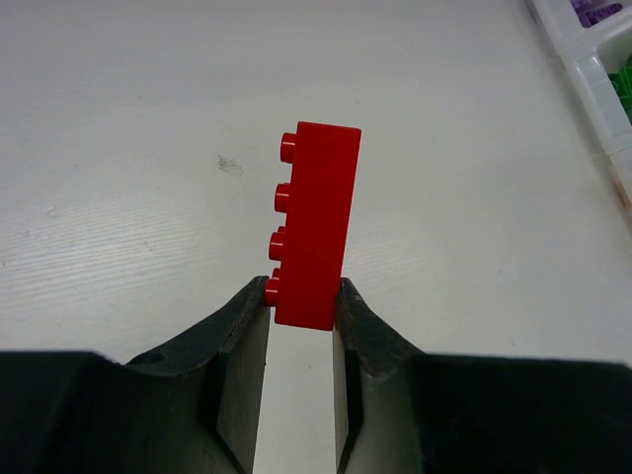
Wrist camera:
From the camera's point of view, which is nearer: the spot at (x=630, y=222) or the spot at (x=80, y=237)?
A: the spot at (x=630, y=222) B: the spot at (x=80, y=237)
B
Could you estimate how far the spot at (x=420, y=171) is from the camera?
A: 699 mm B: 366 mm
B
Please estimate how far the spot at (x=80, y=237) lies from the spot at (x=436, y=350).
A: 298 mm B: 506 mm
A
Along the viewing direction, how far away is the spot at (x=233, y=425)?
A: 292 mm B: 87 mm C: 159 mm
B
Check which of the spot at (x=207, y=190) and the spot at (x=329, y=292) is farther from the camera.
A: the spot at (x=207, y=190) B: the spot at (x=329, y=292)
A
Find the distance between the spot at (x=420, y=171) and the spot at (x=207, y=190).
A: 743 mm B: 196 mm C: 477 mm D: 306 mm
B
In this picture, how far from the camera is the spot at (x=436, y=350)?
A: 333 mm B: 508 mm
A
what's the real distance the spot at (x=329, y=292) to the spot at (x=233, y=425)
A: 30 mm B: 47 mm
B
